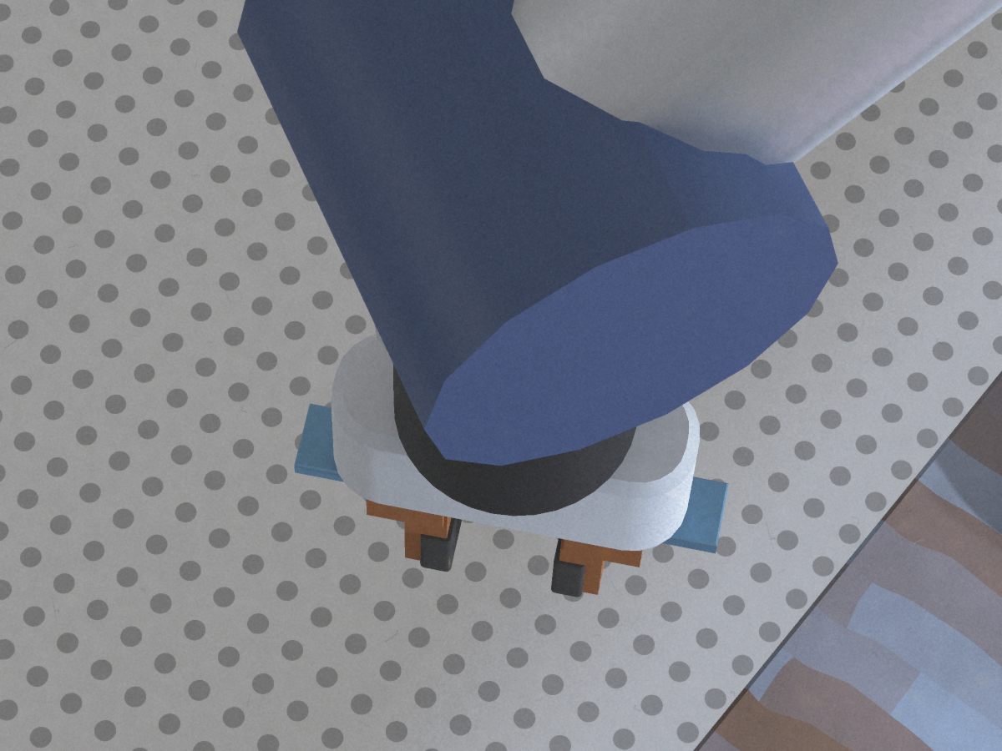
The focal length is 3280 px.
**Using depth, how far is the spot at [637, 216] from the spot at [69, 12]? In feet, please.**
6 ft

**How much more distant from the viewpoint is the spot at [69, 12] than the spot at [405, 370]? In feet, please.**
6 ft

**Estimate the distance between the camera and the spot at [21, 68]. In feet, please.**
8 ft

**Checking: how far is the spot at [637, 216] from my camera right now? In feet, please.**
2 ft

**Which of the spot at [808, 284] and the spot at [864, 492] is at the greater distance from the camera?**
the spot at [864, 492]

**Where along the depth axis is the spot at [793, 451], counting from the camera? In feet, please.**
8 ft

